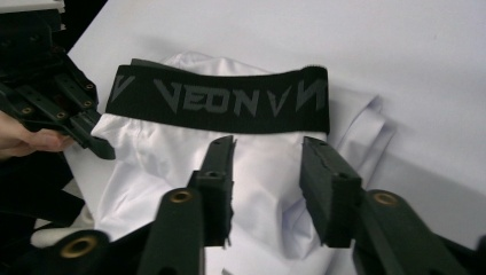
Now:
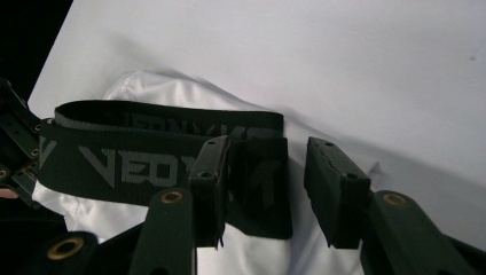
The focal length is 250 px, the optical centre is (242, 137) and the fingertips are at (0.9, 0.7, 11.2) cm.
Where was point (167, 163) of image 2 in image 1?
[221, 94]
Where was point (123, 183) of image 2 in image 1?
[183, 110]
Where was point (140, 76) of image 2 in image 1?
[189, 53]
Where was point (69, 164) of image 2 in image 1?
[145, 93]
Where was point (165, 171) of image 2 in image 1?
[219, 100]
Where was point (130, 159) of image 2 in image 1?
[192, 91]
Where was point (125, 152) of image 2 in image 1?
[189, 86]
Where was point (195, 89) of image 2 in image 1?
[237, 64]
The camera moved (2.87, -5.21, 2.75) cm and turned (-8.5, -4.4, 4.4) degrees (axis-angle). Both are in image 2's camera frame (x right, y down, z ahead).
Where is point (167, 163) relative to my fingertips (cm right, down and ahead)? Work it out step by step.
In image 1: (221, 94)
Lens distortion: small
Without the rotation = (221, 94) rotated by (8.5, 4.4, -4.4) degrees = (235, 56)
Parallax in y = 56 - 163 = -107 px
Pixels from centre = 56 - 137 = -81 px
Depth = (focal length * move down - pixels from centre * move ahead) / parallax = (250 * (-5.21) - (-81) * 2.75) / (-107) = (-1302.5 - (-222.75)) / (-107) = -1079.75 / (-107) = 10.1 cm
Right of the camera = (x - centre x) * depth / focal length = (167 - 242) * 10.1 / 250 = -3.0 cm
Down from the camera = (y - centre y) * depth / focal length = (163 - 137) * 10.1 / 250 = 1.1 cm
From the fingertips = (right, down, depth) - fingertips = (-3.0, 1.1, 10.1) - (0.9, 0.7, 11.2) = (-3.9, 0.4, -1.1) cm
Would closing now pinch that exact spot? maybe
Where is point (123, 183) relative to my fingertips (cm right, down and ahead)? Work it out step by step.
In image 1: (183, 110)
Lens distortion: small
Without the rotation = (183, 110) rotated by (8.5, 4.4, -4.4) degrees = (198, 76)
Parallax in y = 76 - 183 = -107 px
Pixels from centre = 76 - 137 = -61 px
Depth = (focal length * move down - pixels from centre * move ahead) / parallax = (250 * (-5.21) - (-61) * 2.75) / (-107) = (-1302.5 - (-167.75)) / (-107) = -1134.75 / (-107) = 10.6 cm
Right of the camera = (x - centre x) * depth / focal length = (123 - 242) * 10.6 / 250 = -5.0 cm
Down from the camera = (y - centre y) * depth / focal length = (183 - 137) * 10.6 / 250 = 2.0 cm
From the fingertips = (right, down, depth) - fingertips = (-5.0, 2.0, 10.6) - (0.9, 0.7, 11.2) = (-5.9, 1.3, -0.6) cm
Would closing now pinch that exact spot? no
